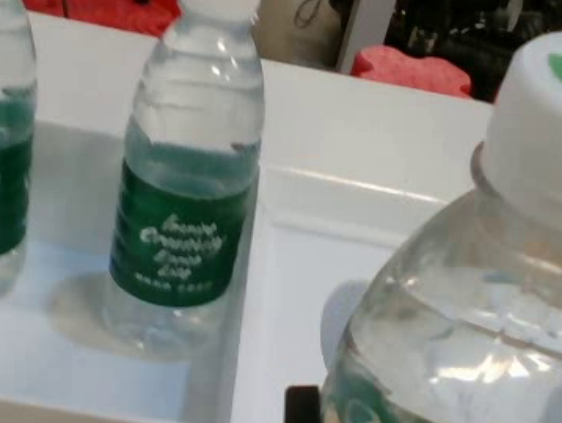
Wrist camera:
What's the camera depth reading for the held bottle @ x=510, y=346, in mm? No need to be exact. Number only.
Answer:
142
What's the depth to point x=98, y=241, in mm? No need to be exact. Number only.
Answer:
516
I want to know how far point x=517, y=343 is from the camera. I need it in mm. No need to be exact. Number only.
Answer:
142
